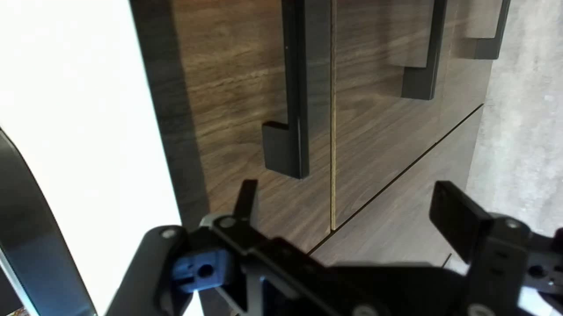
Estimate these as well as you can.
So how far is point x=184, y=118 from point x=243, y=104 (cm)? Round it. 4 centimeters.
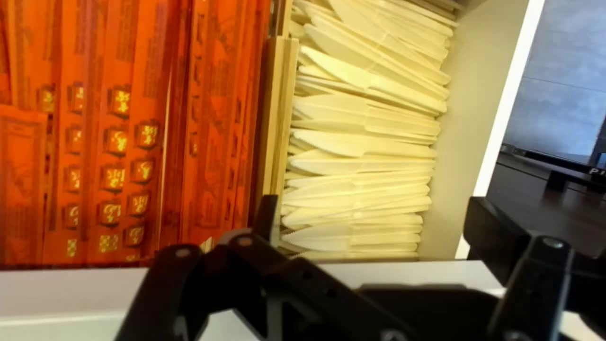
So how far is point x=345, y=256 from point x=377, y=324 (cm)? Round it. 26 centimeters.
